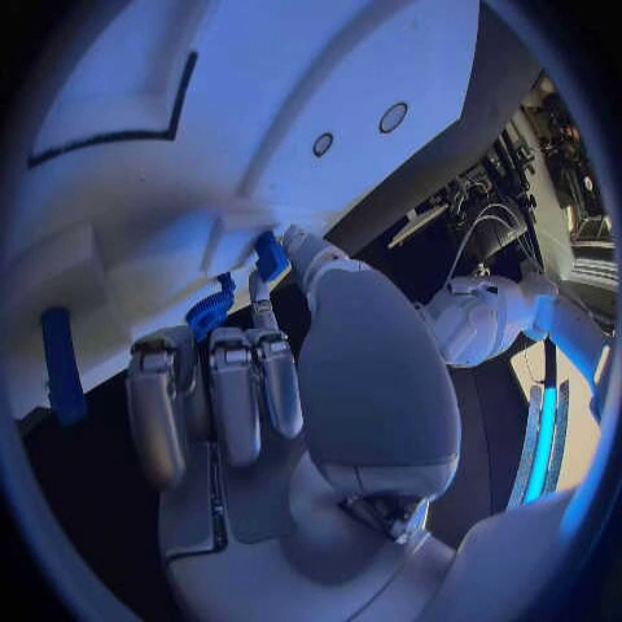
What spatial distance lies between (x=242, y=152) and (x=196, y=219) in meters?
0.038

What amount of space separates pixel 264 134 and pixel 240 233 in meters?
0.054

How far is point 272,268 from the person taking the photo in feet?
0.375

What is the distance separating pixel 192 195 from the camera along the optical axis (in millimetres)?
63

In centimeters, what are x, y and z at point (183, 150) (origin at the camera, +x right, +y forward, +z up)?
(-4.5, 4.4, 4.7)

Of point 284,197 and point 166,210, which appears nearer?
point 166,210

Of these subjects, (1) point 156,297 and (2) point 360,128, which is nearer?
(2) point 360,128

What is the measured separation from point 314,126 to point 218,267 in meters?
0.099

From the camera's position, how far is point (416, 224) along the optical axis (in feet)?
3.579

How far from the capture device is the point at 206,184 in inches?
2.52

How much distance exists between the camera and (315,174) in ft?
0.307

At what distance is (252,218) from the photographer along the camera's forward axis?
0.099 meters

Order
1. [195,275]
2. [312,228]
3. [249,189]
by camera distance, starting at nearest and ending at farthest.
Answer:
[249,189] < [195,275] < [312,228]

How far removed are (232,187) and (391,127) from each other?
103 millimetres

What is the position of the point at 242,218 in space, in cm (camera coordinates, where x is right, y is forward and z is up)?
(-3.8, 9.4, 4.4)

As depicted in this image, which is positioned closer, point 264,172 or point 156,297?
point 264,172

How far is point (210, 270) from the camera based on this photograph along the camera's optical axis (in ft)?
0.377

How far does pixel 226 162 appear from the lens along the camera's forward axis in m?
0.061

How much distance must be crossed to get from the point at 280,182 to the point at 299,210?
42 mm

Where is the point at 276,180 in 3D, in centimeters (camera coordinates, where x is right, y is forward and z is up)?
(-1.6, 8.1, 5.5)

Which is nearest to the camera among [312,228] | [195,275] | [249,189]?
[249,189]

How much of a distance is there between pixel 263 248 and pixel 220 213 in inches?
1.51

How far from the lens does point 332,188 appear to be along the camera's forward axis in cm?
12.0
